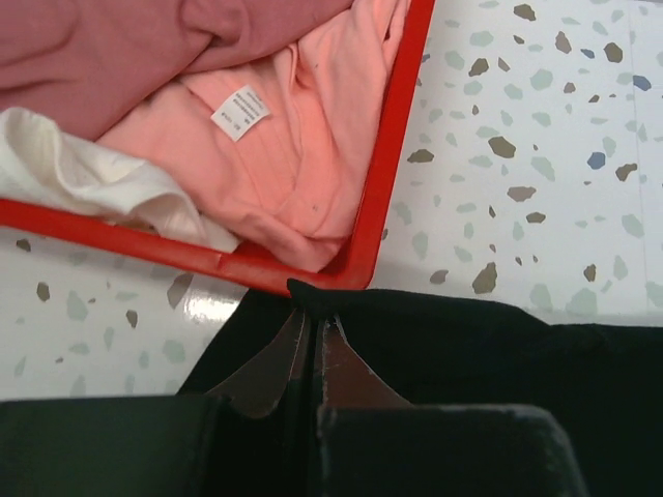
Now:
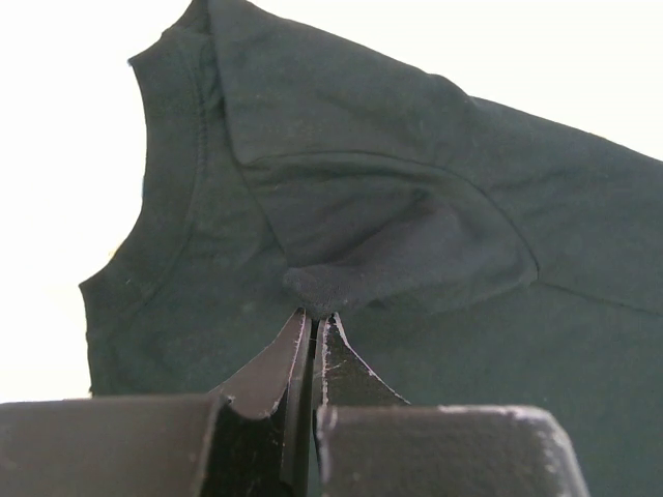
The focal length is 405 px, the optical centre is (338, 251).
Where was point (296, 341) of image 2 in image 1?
on the gripper
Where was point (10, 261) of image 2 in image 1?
out of view
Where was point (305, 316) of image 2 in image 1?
on the gripper
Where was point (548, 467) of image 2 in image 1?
on the gripper
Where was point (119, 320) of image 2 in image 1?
out of view
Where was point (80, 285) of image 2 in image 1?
out of view
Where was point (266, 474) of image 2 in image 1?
on the gripper
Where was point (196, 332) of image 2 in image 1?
out of view
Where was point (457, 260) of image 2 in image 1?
out of view
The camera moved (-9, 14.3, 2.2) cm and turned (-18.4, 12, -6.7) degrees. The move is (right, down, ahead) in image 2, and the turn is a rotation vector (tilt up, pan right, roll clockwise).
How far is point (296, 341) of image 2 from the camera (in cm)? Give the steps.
In image 1: it moves with the camera, so can't triangulate
Estimated depth: about 10.7 cm
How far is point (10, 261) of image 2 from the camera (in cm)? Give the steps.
In image 1: out of view, so can't triangulate
Estimated depth: about 21.0 cm
